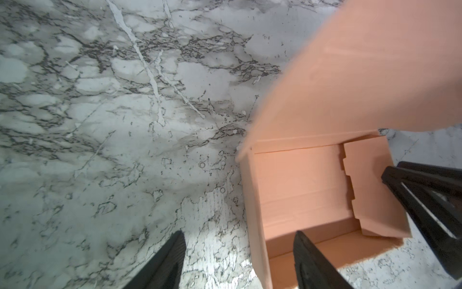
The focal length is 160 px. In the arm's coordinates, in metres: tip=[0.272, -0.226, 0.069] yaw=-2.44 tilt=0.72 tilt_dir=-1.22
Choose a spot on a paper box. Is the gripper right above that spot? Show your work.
Paper box: at (326, 155)
Where the gripper would land: (217, 217)
Offset right in the image ≈ 0.126 m
Offset up in the image ≈ 0.057 m
Image right, in the arm's axes = (cos(yaw), sin(yaw)) = (cos(-2.44), sin(-2.44)) = (-0.764, -0.645)
Image up, in the arm's axes = (-sin(yaw), cos(yaw)) = (0.645, -0.764)
Move = offset right * image right + offset up * image up = 0.126 * (-0.764, -0.645) + 0.057 * (0.645, -0.764) = (-0.059, -0.125) m
Goal = tip + move = (0.272, -0.226) + (-0.059, -0.125) = (0.213, -0.351) m
Distance to move = sqrt((-0.059)^2 + (-0.125)^2) = 0.138 m
Lined up (within 0.02 m)? 0.138 >= 0.02, so no
